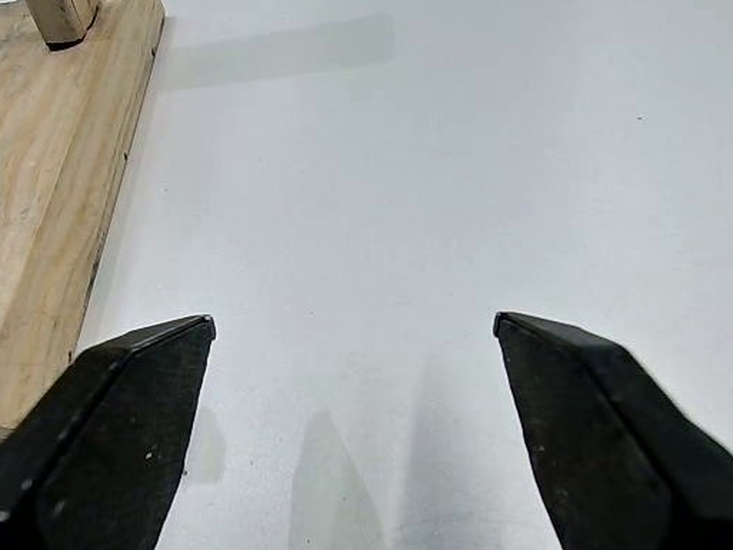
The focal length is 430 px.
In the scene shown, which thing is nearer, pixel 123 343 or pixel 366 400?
pixel 123 343

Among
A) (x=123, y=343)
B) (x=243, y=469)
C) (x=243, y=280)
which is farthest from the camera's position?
(x=243, y=280)

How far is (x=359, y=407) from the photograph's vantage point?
0.121 metres

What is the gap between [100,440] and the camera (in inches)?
2.30

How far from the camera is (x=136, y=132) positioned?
0.656 feet

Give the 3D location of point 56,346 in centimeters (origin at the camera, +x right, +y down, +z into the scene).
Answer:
(-9.6, 2.2, 13.1)

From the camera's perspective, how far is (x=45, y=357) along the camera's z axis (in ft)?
0.417

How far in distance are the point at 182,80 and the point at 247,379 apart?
0.162 metres

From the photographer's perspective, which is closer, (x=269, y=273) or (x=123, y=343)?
(x=123, y=343)

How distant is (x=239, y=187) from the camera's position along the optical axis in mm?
172

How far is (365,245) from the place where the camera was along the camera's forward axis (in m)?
0.151

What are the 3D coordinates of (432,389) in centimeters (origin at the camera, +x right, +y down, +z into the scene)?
(1.9, 3.3, 12.2)

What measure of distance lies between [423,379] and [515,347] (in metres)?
0.038

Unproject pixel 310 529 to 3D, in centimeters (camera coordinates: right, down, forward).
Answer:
(-1.4, 6.4, 10.6)

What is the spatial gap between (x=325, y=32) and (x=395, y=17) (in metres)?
0.035

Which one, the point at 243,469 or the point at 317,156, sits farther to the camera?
the point at 317,156

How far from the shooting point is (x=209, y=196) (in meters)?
0.171

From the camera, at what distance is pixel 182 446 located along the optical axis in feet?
0.281

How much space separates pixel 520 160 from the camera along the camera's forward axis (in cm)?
16.3

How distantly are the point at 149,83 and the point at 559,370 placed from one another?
231 millimetres

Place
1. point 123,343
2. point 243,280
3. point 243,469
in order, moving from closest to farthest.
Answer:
point 123,343
point 243,469
point 243,280

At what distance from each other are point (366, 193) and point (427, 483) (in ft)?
0.331

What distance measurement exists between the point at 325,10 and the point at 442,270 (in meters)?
0.169
